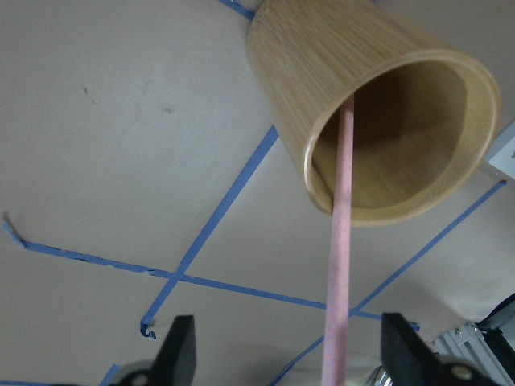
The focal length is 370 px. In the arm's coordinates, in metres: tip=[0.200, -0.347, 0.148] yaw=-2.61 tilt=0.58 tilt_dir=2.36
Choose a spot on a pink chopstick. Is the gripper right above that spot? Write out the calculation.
Pink chopstick: pixel (343, 241)
Going straight down, the gripper lands at: (238, 145)
Offset right in the image ≈ 0.021 m
Offset up in the image ≈ 0.043 m (measured parallel to the ground, though from here the point appears below the landing spot)
Image right, in the arm's axes = (cos(yaw), sin(yaw)) = (cos(-2.61), sin(-2.61)) = (-0.862, -0.507)
Image up, in the arm's axes = (-sin(yaw), cos(yaw)) = (0.507, -0.862)
Move = offset right × image right + offset up × image up = 0.021 × (-0.862, -0.507) + 0.043 × (0.507, -0.862) = (0.004, -0.048) m
New position = tip + move = (0.200, -0.347) + (0.004, -0.048) = (0.204, -0.395) m
Length of the move = √(0.004² + (-0.048)²) = 0.048 m
Lined up (within 0.02 m)? 0.048 ≥ 0.02, so no
